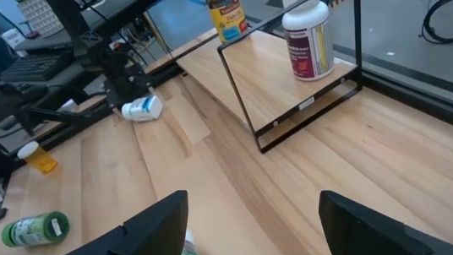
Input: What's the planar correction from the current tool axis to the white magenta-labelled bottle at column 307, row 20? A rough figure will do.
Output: Go 92 mm right and 94 mm up.
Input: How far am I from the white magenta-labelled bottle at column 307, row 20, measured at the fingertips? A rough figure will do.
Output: About 340 mm straight-line.
